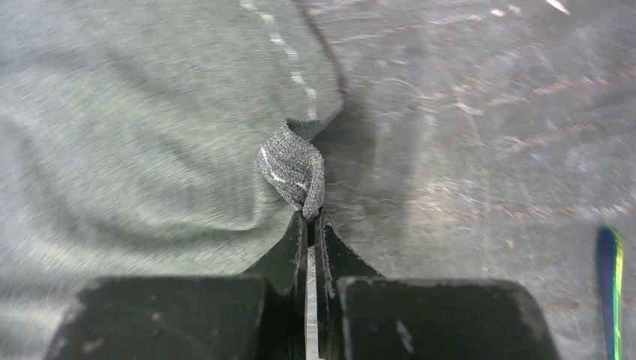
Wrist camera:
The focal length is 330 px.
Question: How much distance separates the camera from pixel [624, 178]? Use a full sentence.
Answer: The range from the camera to pixel [624, 178] is 5.9 in.

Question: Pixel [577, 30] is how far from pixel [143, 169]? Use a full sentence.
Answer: Pixel [577, 30] lies at a distance from pixel [143, 169] of about 9.6 in.

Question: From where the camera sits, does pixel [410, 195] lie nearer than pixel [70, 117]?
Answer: yes

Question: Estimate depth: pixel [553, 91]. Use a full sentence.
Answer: The distance from the camera to pixel [553, 91] is 5.9 in.

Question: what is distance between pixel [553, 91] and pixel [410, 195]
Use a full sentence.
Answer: Pixel [553, 91] and pixel [410, 195] are 3.2 in apart.

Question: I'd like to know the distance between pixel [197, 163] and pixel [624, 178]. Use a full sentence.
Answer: The segment joining pixel [197, 163] and pixel [624, 178] has a length of 8.6 in.

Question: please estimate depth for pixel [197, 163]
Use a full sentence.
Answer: From where the picture was taken, pixel [197, 163] is about 7.7 in away.

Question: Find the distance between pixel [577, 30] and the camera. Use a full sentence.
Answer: The z-distance from the camera to pixel [577, 30] is 5.7 in.

